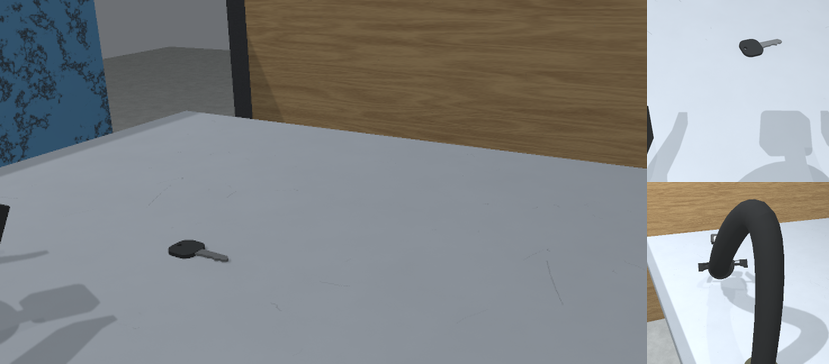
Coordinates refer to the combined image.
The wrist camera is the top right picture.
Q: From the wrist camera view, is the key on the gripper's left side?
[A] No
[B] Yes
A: A
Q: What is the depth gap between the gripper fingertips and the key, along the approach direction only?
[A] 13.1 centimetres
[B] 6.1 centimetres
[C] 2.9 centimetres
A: A
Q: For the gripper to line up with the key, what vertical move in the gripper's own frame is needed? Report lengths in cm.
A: Up 0.2 centimetres.
